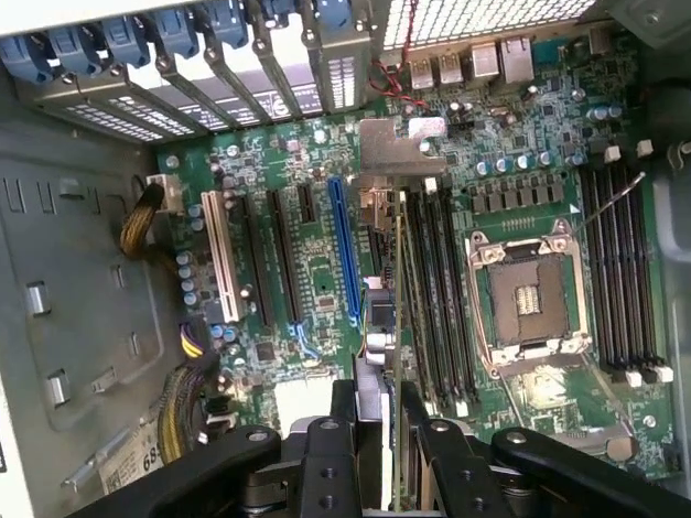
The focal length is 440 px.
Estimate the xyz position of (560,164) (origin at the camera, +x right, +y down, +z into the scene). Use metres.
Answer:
(0.141, -0.062, 0.284)

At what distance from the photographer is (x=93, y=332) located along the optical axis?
0.680ft

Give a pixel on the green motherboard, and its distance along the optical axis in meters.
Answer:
[310, 278], 0.293 meters

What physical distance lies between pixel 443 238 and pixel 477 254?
2.5 cm

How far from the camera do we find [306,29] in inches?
6.79

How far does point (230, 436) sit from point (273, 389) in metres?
0.21

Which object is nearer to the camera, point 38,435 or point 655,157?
point 38,435

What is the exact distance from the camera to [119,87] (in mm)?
180

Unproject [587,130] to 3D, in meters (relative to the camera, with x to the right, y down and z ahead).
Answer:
(0.158, -0.084, 0.282)

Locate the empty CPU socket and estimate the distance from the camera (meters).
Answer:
[530, 301], 0.290 meters

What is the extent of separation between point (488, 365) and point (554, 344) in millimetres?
47

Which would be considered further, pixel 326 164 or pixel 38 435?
pixel 326 164

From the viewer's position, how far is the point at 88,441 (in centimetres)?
19.1

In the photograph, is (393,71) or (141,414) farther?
(393,71)

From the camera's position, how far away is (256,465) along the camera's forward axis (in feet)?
0.31

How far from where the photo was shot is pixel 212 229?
0.915ft

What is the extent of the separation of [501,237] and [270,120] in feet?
0.56

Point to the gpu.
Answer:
(400,278)

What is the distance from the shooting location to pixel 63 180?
202 millimetres

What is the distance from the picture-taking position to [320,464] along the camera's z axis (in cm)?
8.8
